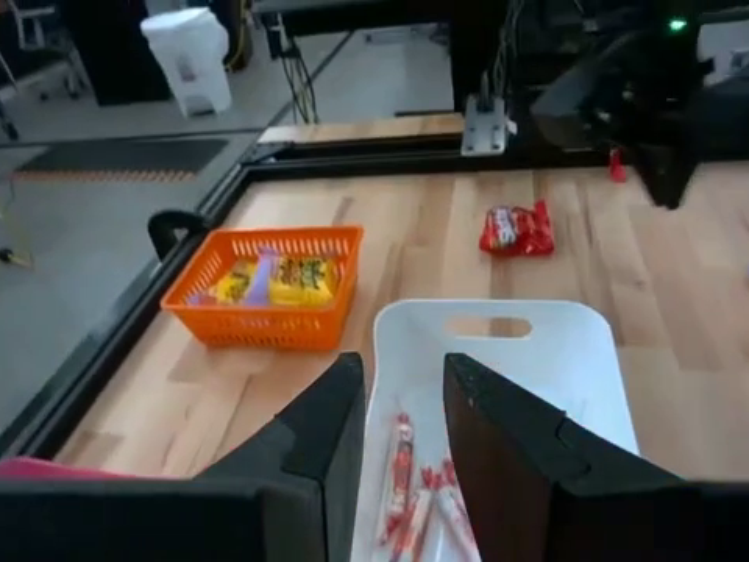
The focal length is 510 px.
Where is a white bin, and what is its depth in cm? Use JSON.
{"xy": [186, 36], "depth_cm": 322.1}
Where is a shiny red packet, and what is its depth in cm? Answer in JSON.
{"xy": [518, 227], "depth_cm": 47.7}
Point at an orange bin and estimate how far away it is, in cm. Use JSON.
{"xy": [258, 327], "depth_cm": 40.9}
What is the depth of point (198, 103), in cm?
351.0
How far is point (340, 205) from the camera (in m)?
0.598
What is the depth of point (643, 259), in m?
0.442
